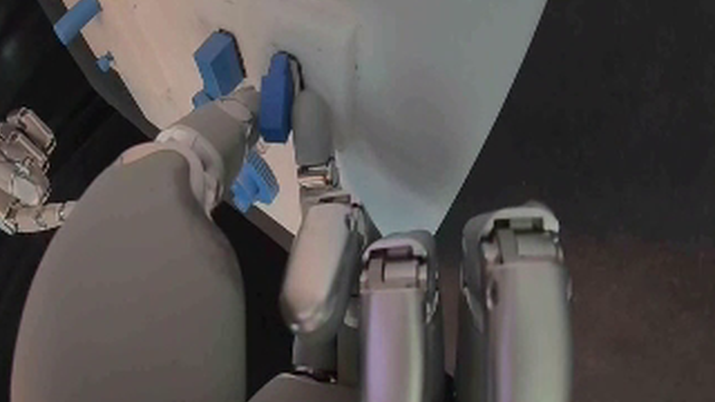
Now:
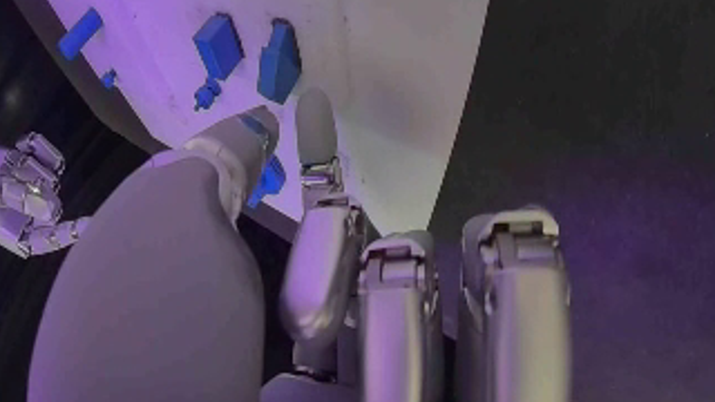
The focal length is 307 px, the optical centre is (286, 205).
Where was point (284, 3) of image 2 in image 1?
[293, 38]
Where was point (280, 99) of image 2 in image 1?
[283, 136]
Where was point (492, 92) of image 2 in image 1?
[497, 166]
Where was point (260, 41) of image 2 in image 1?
[263, 68]
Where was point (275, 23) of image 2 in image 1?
[282, 56]
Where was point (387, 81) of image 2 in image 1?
[392, 133]
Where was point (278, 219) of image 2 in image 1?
[273, 226]
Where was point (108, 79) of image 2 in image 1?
[105, 61]
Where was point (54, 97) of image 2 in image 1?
[50, 60]
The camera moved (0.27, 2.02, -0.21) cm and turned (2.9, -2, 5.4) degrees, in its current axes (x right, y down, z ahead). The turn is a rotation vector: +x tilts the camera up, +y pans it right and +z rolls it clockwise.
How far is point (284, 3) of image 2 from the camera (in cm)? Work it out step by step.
Match in image 1: (293, 38)
Lens distortion: too large to triangulate
Estimated depth ≈ 11.2 cm
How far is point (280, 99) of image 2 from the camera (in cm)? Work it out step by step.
Match in image 1: (283, 136)
Lens distortion: too large to triangulate
Estimated depth ≈ 13.0 cm
